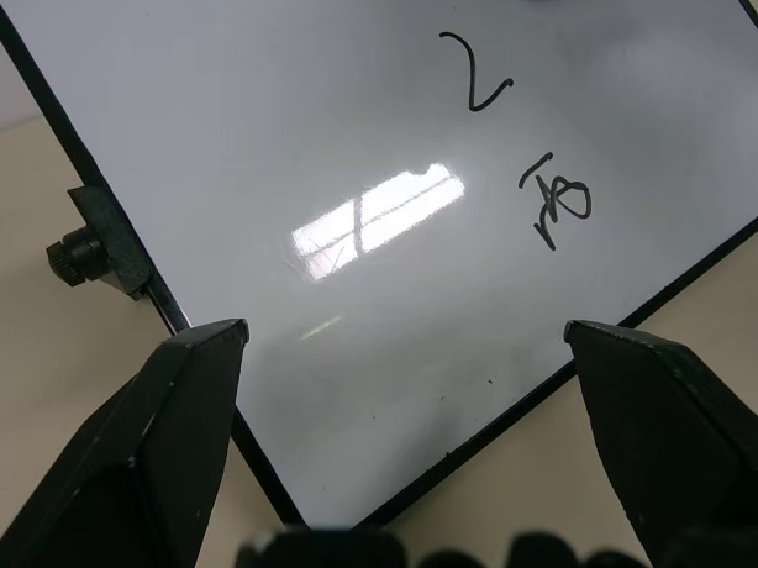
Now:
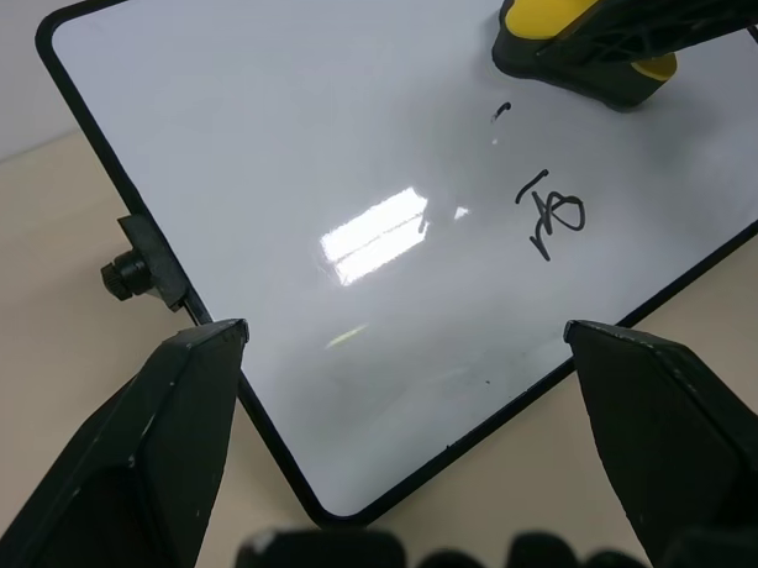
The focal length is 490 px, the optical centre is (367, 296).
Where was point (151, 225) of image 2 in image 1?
[109, 199]
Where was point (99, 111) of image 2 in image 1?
[49, 66]
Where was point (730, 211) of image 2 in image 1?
[735, 204]
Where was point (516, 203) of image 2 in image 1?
[519, 187]
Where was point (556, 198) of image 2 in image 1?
[561, 183]
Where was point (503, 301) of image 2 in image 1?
[505, 294]
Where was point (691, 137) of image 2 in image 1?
[697, 126]
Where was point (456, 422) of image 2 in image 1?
[454, 427]
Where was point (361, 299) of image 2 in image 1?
[350, 289]
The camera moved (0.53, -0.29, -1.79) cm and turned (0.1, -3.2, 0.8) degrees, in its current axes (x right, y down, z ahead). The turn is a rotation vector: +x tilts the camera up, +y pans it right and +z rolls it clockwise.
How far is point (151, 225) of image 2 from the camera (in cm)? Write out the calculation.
In image 1: (109, 199)
Lens distortion: small
With the camera's turn undone = (109, 199) rotated by (-0.1, 3.2, -0.8) degrees = (142, 206)
Parallax in y = 206 - 225 = -19 px
Pixels from centre = 206 - 296 = -90 px
Depth = (focal length * move down - pixels from centre * move ahead) / parallax = (490 * (-0.29) - (-90) * (-1.79)) / (-19) = (-142.1 - 161.1) / (-19) = -303.2 / (-19) = 16.0 cm
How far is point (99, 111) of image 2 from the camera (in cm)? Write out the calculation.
In image 1: (49, 66)
Lens distortion: small
With the camera's turn undone = (49, 66) rotated by (-0.1, 3.2, -0.8) degrees = (84, 79)
Parallax in y = 79 - 111 = -32 px
Pixels from centre = 79 - 296 = -217 px
Depth = (focal length * move down - pixels from centre * move ahead) / parallax = (490 * (-0.29) - (-217) * (-1.79)) / (-32) = (-142.1 - 388.43) / (-32) = -530.53 / (-32) = 16.6 cm
